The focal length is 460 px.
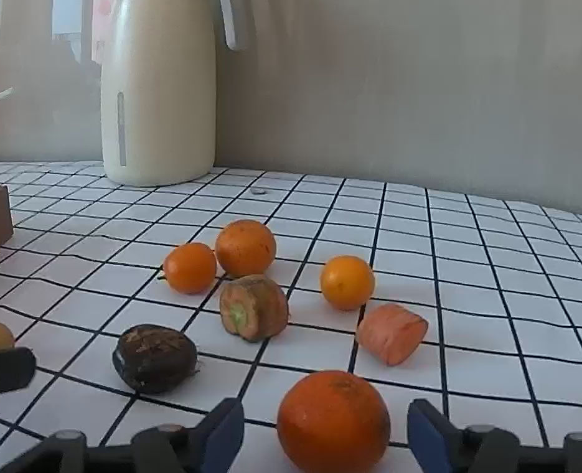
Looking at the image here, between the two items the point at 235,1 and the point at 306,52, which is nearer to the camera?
the point at 235,1

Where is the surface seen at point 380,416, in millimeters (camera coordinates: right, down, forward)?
(28, 57, 138)

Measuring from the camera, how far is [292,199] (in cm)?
46.6

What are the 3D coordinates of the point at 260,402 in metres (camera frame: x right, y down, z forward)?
(-0.015, 0.075, 0.201)

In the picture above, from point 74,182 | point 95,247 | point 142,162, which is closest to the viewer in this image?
point 95,247

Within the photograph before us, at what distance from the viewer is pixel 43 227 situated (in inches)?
15.47

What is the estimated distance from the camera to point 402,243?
0.375 meters

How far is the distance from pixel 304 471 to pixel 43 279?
245 mm

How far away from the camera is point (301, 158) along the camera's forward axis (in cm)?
57.0

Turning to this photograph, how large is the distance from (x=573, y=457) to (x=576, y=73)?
0.531 metres

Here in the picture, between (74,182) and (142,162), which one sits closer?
(142,162)

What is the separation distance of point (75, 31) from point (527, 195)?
2.139 feet

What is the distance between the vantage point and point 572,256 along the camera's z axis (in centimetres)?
37.3

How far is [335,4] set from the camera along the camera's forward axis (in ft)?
1.629

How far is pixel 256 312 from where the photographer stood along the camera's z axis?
0.236 meters

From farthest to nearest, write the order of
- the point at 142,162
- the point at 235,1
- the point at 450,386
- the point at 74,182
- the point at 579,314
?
the point at 74,182 > the point at 142,162 > the point at 235,1 > the point at 579,314 > the point at 450,386

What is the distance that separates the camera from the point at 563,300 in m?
0.296

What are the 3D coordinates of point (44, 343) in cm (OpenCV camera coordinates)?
(-14.2, 5.6, 23.4)

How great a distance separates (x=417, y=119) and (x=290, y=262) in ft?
0.930

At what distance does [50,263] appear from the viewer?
327 mm

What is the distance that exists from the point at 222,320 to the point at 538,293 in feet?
0.737

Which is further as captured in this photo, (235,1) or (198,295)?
(235,1)

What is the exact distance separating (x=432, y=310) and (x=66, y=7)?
0.640 meters
